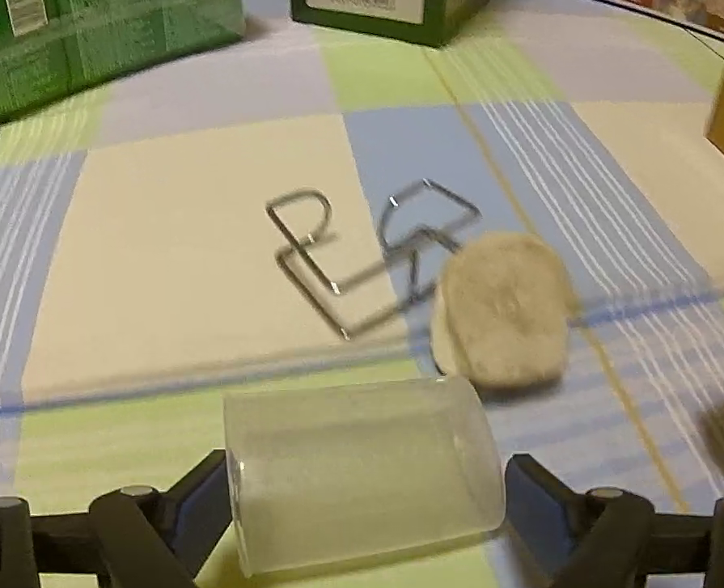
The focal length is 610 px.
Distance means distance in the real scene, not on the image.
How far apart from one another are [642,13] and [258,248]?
50.1cm

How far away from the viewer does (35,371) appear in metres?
0.206

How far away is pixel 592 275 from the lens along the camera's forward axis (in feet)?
0.813

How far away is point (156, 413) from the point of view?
0.196 metres

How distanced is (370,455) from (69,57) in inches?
12.87

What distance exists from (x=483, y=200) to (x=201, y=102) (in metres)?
0.183

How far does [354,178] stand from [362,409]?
15.7 centimetres

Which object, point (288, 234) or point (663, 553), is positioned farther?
point (288, 234)

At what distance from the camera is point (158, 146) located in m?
0.312

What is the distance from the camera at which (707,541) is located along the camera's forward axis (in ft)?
0.269

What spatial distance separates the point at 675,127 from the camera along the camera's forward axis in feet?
1.156

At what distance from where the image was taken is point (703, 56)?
0.456m

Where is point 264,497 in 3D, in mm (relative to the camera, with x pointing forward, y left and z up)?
(143, 25, -50)

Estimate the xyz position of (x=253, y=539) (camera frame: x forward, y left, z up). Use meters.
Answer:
(0.141, 0.027, -0.061)

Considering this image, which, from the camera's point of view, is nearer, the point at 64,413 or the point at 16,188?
the point at 64,413

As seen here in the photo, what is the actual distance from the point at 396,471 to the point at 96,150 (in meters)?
0.259

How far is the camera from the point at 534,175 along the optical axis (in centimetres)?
30.0

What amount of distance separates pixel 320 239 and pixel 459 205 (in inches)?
2.69

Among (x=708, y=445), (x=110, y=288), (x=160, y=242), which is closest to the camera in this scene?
(x=708, y=445)

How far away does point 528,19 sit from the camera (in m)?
0.472

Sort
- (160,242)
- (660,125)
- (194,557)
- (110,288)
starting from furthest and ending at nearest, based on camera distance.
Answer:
(660,125) > (160,242) > (110,288) > (194,557)

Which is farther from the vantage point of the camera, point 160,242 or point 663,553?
point 160,242

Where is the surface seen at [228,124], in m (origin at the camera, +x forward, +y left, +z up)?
(0.328, 0.076, 0.097)
